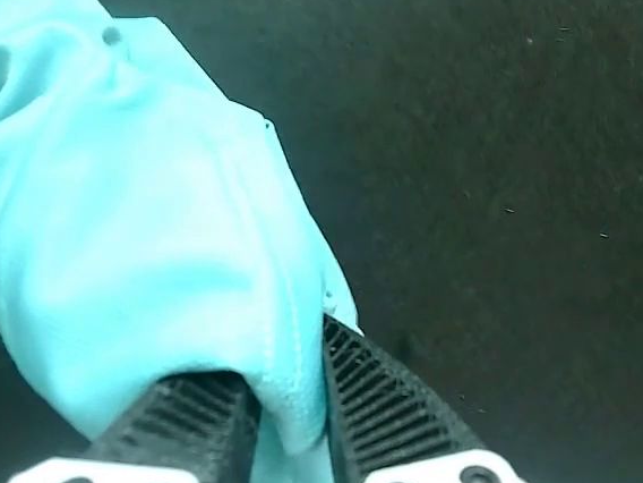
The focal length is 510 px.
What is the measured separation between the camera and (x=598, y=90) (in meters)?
0.26

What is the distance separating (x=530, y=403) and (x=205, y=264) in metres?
0.19

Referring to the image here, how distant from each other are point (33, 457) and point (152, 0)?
176mm

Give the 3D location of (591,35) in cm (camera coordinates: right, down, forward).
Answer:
(13.8, -10.5, 26.5)

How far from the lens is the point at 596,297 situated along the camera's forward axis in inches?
10.04

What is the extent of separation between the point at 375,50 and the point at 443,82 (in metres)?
0.04

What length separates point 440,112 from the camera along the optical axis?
236 mm

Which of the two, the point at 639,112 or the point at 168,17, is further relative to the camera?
the point at 639,112

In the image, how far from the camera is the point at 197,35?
0.673 feet

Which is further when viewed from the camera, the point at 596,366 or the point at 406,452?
the point at 596,366

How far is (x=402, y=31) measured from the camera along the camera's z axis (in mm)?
233

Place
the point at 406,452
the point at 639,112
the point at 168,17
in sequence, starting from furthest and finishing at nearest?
the point at 639,112 > the point at 168,17 > the point at 406,452

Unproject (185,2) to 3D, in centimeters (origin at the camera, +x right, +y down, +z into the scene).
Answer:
(-5.5, -9.6, 20.5)

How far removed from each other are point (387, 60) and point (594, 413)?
7.59 inches

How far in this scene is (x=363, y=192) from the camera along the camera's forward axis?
222 millimetres

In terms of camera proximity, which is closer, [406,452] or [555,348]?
[406,452]

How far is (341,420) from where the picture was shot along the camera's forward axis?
94 millimetres

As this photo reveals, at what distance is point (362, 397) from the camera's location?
0.10 meters

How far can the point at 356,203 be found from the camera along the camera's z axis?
221mm

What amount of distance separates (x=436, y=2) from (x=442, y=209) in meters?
0.10

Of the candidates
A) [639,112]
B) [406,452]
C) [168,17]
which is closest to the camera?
[406,452]

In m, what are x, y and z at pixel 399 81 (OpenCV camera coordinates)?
(0.035, -0.072, 0.231)

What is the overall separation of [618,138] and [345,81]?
0.487 ft
